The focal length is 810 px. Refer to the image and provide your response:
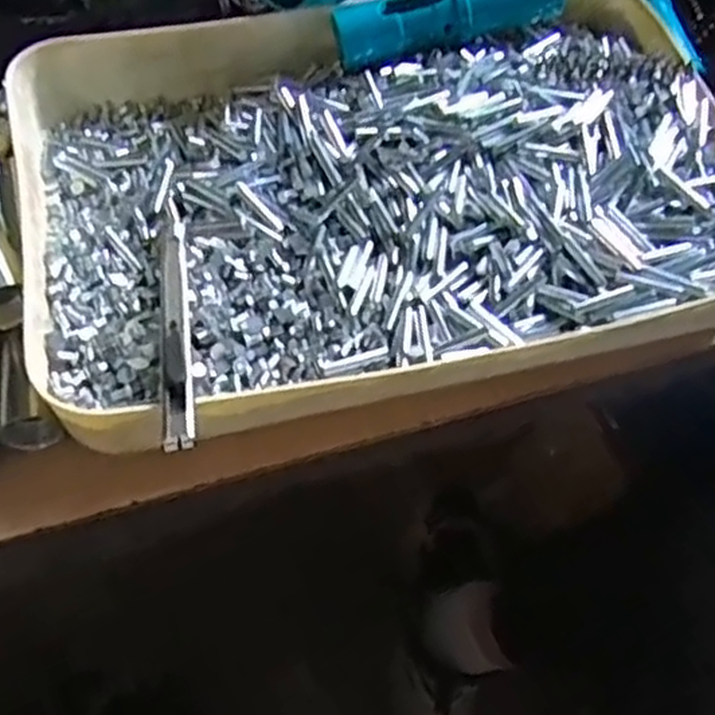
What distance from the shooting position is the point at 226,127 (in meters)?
0.399

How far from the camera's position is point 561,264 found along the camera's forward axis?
33.9 centimetres

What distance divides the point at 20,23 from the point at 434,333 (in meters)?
0.279

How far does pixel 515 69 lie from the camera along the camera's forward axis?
40.3cm

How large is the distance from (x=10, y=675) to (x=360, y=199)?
1.687 feet

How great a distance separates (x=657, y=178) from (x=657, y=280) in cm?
5.4

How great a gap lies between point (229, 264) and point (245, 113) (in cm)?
9.6

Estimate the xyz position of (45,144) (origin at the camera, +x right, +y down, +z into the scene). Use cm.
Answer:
(-15.8, -10.8, 41.4)

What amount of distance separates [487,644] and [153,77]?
0.523m

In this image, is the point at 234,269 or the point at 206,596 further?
the point at 206,596

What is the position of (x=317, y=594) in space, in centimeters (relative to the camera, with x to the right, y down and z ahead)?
(-3.8, 22.7, 78.8)

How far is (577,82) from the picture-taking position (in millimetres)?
394

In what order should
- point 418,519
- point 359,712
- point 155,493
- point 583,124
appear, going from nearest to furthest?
point 155,493, point 583,124, point 359,712, point 418,519

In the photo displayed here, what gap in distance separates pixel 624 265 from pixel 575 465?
44.0 centimetres

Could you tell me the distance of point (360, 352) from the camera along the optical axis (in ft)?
1.055

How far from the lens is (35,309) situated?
326 mm

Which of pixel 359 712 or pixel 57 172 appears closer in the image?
pixel 57 172

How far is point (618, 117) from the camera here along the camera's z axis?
14.82 inches

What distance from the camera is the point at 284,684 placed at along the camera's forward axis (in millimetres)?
777

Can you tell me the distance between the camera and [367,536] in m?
0.786

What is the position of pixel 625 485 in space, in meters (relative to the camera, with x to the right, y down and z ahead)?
(0.238, 0.114, 0.716)

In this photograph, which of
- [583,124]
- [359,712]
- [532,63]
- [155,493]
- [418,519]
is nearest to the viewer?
[155,493]
